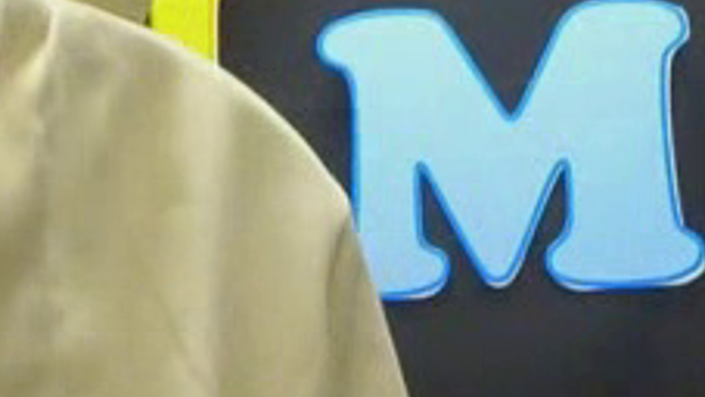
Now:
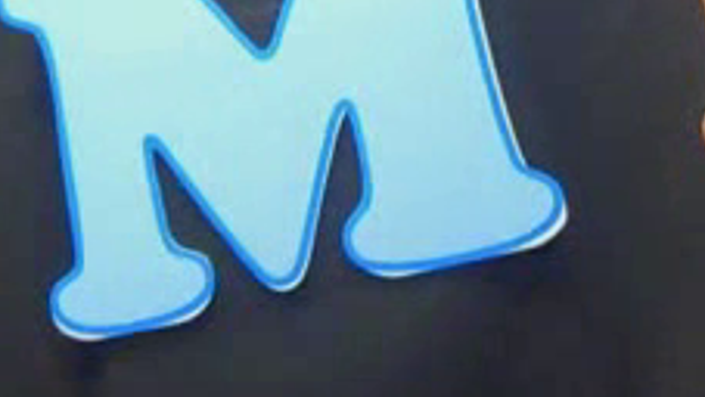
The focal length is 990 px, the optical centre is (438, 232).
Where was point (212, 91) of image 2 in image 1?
[469, 137]
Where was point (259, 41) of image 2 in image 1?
[508, 107]
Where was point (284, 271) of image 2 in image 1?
[500, 273]
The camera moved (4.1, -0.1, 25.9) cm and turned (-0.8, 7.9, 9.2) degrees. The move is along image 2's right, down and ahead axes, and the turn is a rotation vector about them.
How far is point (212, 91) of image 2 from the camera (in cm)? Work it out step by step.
Match in image 1: (469, 137)
Lens distortion: too large to triangulate
Estimated depth ≈ 64.1 cm
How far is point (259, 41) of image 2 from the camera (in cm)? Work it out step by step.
Match in image 1: (508, 107)
Lens distortion: too large to triangulate
Estimated depth ≈ 65.4 cm
